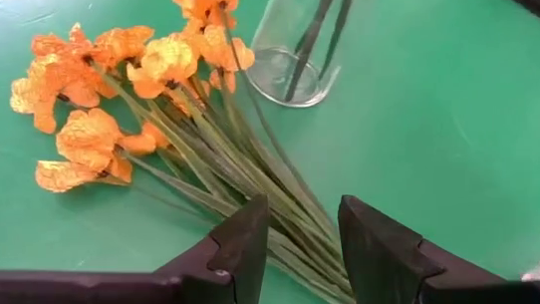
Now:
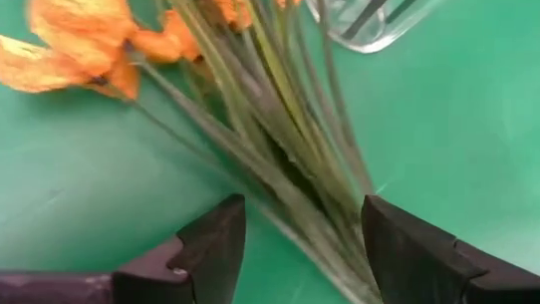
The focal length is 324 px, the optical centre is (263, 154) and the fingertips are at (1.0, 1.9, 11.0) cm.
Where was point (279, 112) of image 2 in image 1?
[235, 170]
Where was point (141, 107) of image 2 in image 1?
[138, 187]
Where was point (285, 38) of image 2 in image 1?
[231, 118]
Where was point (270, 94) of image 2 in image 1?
[226, 159]
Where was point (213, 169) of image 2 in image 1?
[200, 222]
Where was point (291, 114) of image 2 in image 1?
[243, 169]
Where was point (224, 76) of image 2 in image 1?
[187, 151]
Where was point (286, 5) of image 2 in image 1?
[224, 95]
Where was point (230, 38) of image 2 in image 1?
[192, 127]
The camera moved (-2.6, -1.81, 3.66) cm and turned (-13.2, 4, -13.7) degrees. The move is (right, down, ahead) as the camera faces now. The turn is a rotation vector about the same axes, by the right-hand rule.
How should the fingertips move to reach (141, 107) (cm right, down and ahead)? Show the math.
Same point in image 1: (138, 187)
Lens distortion: small
With the camera's turn undone = (138, 187) rotated by (13.2, -4, 13.7) degrees = (114, 78)
Parallax in y = 78 - 107 = -29 px
Pixels from centre = 78 - 154 = -76 px
Depth = (focal length * move down - pixels from centre * move ahead) / parallax = (324 * (-1.81) - (-76) * 3.66) / (-29) = (-586.44 - (-278.16)) / (-29) = -308.28 / (-29) = 10.6 cm
Right of the camera = (x - centre x) * depth / focal length = (141 - 263) * 10.6 / 324 = -4.0 cm
Down from the camera = (y - centre y) * depth / focal length = (107 - 154) * 10.6 / 324 = -1.5 cm
Offset = (right, down, depth) - fingertips = (-4.0, -1.5, 10.6) - (1.0, 1.9, 11.0) = (-5.0, -3.4, -0.4) cm
Would the fingertips close on that exact spot? no
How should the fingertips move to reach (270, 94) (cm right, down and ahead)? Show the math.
Same point in image 1: (226, 159)
Lens distortion: small
With the camera's turn undone = (226, 159) rotated by (13.2, -4, 13.7) degrees = (211, 71)
Parallax in x = 211 - 270 = -59 px
Pixels from centre = 211 - 263 = -52 px
Depth = (focal length * move right - pixels from centre * move ahead) / parallax = (324 * (-2.6) - (-52) * 3.66) / (-59) = (-842.4 - (-190.32)) / (-59) = -652.08 / (-59) = 11.1 cm
Right of the camera = (x - centre x) * depth / focal length = (270 - 263) * 11.1 / 324 = 0.2 cm
Down from the camera = (y - centre y) * depth / focal length = (94 - 154) * 11.1 / 324 = -2.1 cm
Offset = (right, down, depth) - fingertips = (0.2, -2.1, 11.1) - (1.0, 1.9, 11.0) = (-0.8, -4.0, 0.1) cm
Would the fingertips close on that exact spot? no
